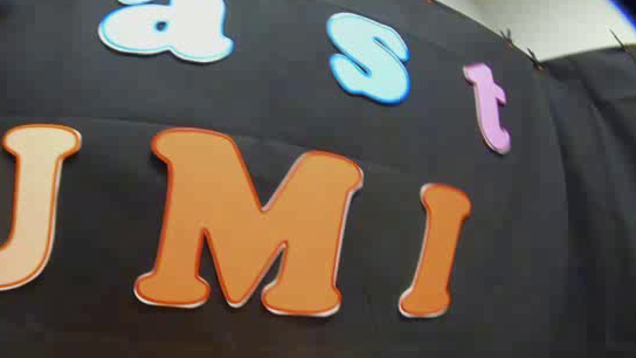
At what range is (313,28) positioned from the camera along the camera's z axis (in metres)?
0.709

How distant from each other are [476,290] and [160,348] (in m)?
0.687

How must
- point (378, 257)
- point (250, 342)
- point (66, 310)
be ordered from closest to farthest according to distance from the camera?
point (66, 310), point (250, 342), point (378, 257)

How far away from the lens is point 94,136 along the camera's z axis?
51.3cm

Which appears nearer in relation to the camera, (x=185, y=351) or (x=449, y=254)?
(x=185, y=351)

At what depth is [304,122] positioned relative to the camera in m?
0.649

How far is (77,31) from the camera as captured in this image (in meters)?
0.533

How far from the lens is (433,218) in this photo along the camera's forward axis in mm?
738

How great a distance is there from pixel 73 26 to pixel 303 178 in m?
0.513

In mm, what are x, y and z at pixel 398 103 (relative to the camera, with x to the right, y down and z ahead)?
(175, -177, 753)

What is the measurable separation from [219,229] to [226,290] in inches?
4.38

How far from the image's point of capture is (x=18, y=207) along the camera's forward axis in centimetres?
44.2

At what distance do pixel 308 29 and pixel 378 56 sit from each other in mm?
153

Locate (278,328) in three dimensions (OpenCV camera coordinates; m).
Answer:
(-0.054, 0.279, 0.580)

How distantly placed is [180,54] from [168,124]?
0.154m

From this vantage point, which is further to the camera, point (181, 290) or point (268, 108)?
point (268, 108)

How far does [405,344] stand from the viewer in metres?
0.683

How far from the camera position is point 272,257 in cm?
59.1

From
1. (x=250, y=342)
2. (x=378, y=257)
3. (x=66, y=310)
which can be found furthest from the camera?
(x=378, y=257)

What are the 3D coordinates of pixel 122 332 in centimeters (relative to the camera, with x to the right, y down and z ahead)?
(-30.0, 27.6, 48.2)

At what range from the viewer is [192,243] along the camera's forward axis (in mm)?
544

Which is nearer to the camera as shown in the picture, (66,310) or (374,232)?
(66,310)

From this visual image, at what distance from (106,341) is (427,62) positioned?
920 mm
